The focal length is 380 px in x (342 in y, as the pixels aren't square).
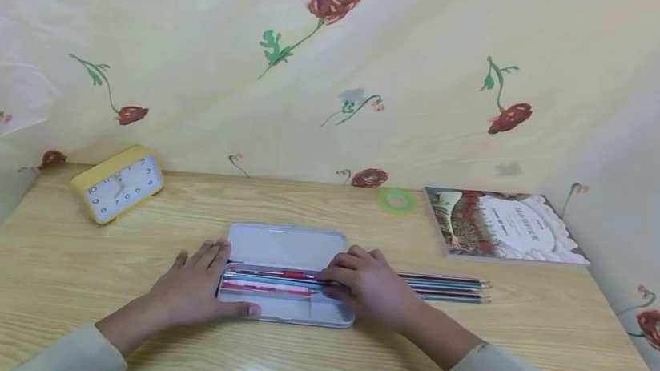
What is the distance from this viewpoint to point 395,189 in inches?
30.96

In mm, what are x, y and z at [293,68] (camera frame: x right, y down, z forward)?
(-52, -186, 541)

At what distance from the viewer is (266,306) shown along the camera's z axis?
1.812 ft

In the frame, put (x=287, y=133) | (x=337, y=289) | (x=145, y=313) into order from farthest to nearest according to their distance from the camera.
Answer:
(x=287, y=133) → (x=337, y=289) → (x=145, y=313)

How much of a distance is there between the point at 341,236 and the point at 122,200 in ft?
1.29

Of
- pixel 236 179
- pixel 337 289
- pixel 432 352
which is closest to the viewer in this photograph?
pixel 432 352

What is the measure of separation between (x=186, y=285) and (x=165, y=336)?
0.10 m

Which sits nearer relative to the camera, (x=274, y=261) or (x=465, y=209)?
(x=274, y=261)

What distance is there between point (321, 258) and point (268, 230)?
0.10m

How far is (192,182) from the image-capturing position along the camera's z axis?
0.72 m

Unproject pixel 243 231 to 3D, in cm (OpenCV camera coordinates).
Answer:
(-14.8, 8.8, 63.9)

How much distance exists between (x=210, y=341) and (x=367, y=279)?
0.24 meters

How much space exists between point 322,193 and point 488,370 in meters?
0.41

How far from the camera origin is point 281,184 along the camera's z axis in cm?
75.4

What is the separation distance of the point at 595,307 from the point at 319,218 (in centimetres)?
44.2

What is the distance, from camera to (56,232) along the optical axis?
580mm

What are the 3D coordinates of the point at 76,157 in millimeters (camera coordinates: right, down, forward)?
(-505, -62, 682)

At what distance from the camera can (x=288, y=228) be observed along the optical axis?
2.162ft

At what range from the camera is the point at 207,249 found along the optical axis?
0.60 meters

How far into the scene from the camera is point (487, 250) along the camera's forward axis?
27.39 inches

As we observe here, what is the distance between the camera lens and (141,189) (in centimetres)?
64.9

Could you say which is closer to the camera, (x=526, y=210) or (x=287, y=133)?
(x=287, y=133)
